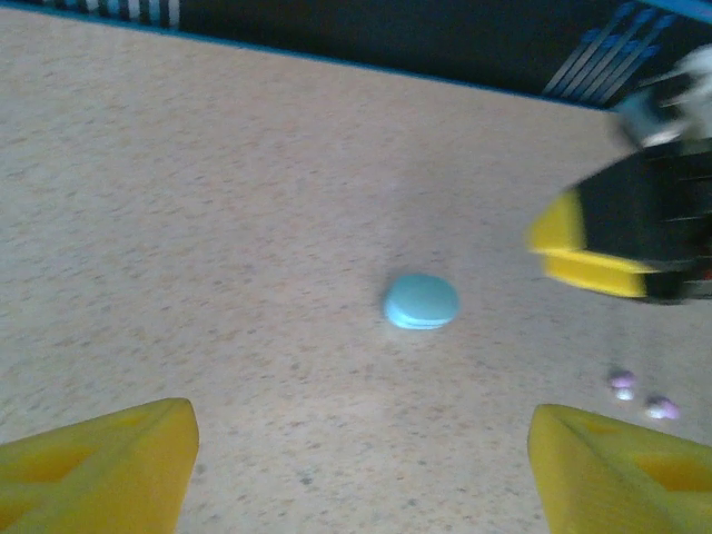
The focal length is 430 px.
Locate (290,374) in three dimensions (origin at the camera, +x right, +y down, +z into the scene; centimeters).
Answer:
(-4.5, 7.5, 30.0)

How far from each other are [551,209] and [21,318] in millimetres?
324

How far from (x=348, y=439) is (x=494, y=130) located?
1.349 ft

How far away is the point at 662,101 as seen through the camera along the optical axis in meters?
0.26

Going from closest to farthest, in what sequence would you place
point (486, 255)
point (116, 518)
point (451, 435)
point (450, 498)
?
point (116, 518) < point (450, 498) < point (451, 435) < point (486, 255)

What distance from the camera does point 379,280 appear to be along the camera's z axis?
1.192 ft

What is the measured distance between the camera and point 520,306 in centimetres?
39.9

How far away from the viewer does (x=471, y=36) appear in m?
0.53

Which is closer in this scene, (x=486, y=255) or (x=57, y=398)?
(x=57, y=398)

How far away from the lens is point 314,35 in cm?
49.5

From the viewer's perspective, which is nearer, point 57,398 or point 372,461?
point 57,398

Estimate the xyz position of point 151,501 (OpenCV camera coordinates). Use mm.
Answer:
(-36, 42, 76)

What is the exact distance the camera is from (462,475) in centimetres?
30.3

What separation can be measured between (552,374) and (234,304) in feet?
0.89

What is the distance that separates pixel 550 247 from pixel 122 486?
234 mm

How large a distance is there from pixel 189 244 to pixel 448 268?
222 mm

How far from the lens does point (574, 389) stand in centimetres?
37.2

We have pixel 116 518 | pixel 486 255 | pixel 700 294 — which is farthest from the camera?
pixel 486 255

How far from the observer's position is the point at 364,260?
0.37 m

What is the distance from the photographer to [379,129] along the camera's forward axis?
1.514ft

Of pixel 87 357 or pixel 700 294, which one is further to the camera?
pixel 87 357

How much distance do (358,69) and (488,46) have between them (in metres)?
0.18

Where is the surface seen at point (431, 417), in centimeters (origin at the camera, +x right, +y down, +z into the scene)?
(5.5, 11.1, 31.7)
